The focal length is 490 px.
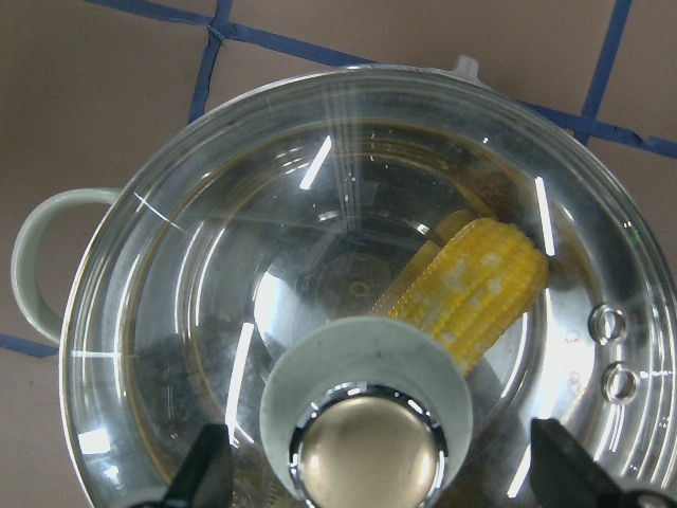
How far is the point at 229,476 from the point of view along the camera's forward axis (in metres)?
0.143

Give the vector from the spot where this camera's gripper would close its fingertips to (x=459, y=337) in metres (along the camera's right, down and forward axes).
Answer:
(0.044, -0.019, 0.071)

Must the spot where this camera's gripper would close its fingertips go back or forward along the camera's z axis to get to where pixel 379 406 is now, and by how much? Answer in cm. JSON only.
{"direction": "back", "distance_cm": 2.8}

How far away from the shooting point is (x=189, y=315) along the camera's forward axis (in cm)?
24.9

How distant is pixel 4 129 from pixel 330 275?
236mm

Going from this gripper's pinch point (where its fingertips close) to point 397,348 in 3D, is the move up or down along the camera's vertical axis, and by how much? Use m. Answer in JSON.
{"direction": "up", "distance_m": 0.028}

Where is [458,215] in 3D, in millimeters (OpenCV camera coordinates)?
(62, -20, 259)

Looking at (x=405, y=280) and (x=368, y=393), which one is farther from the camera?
(x=405, y=280)

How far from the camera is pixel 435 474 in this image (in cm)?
13.3

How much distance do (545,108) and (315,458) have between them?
269 millimetres

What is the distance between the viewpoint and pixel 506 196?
0.727ft

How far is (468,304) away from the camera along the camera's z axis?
0.229 m

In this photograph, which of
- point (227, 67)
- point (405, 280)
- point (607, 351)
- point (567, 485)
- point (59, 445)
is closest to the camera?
point (567, 485)

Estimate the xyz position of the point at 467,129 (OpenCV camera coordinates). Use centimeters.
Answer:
(5.0, -4.9, 19.4)

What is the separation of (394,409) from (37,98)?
1.035 ft

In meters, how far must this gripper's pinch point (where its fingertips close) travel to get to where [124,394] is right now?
0.115

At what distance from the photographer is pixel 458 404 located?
0.159 meters

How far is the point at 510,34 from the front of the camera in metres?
0.307

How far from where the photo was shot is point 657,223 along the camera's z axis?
0.318m

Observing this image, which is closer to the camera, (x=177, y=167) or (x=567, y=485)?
(x=567, y=485)

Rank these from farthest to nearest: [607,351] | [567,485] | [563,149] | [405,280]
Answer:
[405,280] > [607,351] > [563,149] > [567,485]

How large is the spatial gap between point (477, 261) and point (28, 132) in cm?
29.6

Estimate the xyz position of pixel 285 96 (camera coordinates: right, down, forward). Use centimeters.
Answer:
(-2.1, -6.0, 18.7)

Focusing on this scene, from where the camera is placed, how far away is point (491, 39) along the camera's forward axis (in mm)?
308

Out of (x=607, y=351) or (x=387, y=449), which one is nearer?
(x=387, y=449)

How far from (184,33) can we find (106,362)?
0.214m

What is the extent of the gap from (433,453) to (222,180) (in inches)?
5.39
